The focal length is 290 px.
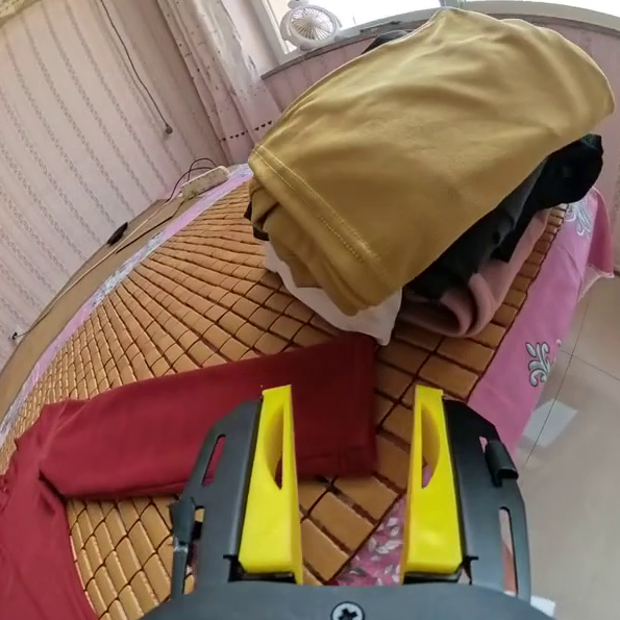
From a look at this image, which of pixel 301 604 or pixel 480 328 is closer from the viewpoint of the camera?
pixel 301 604

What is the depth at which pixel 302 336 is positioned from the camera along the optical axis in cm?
31.0

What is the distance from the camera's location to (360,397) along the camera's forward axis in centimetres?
20.5

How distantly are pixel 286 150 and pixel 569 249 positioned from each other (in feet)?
1.09

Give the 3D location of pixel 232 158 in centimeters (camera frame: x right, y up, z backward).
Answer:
(-54.8, 107.1, -194.9)

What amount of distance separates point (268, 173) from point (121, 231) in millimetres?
1523

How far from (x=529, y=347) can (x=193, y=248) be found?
2.202 ft

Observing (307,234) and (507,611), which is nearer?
(507,611)

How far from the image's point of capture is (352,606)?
0.03m

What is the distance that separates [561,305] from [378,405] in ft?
0.73

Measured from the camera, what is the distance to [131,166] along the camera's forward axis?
5.249 feet

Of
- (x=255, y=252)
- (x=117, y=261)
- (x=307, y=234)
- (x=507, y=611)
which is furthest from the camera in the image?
(x=117, y=261)

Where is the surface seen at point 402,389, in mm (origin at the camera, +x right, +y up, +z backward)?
(70, -58, -206)

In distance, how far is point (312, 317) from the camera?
1.074 feet

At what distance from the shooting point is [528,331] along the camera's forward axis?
208mm

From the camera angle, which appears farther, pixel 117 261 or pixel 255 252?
pixel 117 261

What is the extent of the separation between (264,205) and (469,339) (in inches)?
7.35

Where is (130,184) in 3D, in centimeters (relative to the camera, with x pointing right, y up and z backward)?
(-111.8, 83.4, -163.3)

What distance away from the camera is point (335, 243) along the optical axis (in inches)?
6.60

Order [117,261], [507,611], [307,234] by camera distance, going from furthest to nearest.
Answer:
[117,261], [307,234], [507,611]

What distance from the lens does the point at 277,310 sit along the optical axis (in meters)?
0.36

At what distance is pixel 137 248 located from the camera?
3.243 feet

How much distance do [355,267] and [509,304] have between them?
158mm
